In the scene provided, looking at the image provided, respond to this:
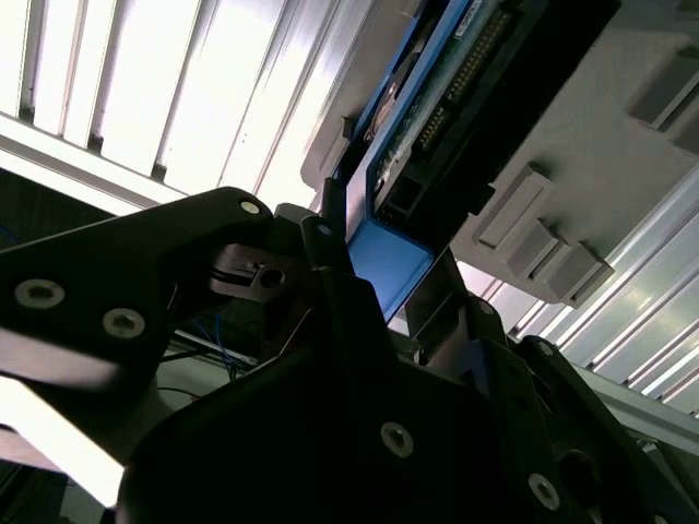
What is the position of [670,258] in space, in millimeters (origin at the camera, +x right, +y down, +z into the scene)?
(222, -1, 295)

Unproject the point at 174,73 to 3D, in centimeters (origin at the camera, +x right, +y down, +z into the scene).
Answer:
(-9.8, -10.4, 24.0)

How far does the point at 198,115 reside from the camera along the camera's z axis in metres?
0.252

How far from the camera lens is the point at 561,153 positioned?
25.1cm

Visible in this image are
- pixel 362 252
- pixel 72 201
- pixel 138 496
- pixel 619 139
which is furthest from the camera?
pixel 72 201

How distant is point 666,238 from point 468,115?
265 mm

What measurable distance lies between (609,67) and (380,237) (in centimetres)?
20.0

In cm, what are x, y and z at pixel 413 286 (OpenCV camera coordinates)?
(1.8, 0.7, 12.2)

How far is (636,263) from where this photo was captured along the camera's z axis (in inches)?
11.71

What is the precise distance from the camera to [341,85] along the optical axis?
0.775ft

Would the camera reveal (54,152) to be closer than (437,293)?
No

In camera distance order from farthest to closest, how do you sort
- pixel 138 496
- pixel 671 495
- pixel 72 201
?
pixel 72 201, pixel 671 495, pixel 138 496

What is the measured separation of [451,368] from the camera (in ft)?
0.347

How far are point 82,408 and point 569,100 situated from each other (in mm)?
261

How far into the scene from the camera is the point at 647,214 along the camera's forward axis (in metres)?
0.273

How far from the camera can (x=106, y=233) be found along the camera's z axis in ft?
0.264

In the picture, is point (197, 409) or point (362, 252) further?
point (362, 252)

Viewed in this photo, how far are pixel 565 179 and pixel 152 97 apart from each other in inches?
9.79

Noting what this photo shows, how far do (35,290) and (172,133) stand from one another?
21.9cm

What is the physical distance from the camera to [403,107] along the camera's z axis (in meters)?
0.133

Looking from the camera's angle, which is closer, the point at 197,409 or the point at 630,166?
the point at 197,409

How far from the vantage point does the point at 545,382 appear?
0.108m

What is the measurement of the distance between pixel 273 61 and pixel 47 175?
0.163 m
